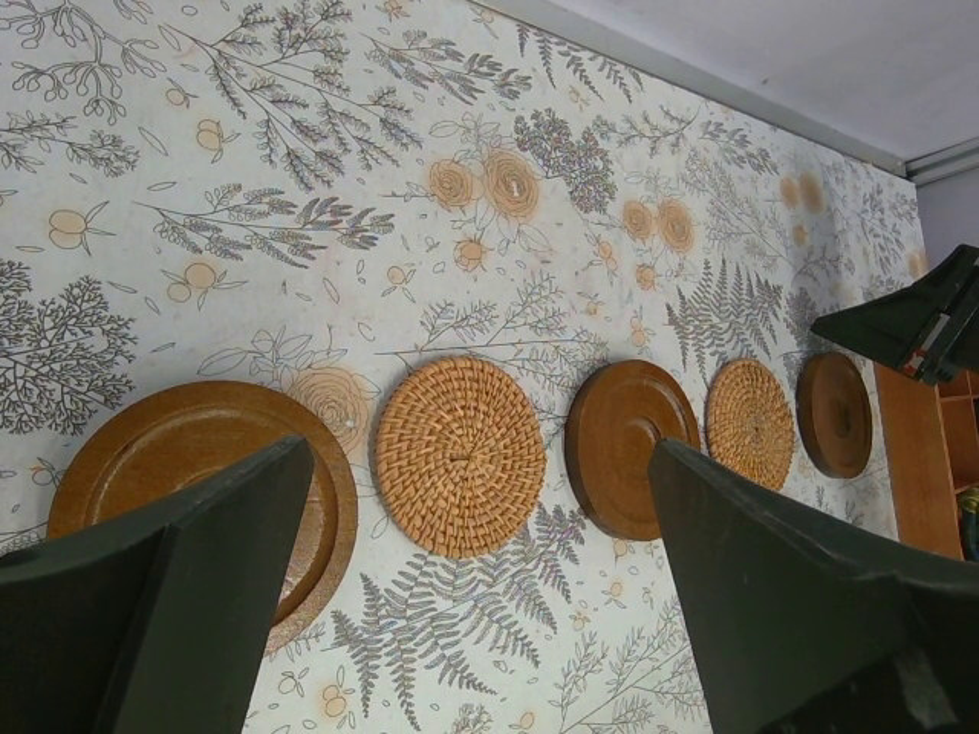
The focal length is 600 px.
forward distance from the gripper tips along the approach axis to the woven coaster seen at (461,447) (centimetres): 8.0
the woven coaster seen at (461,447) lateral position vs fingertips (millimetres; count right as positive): -12
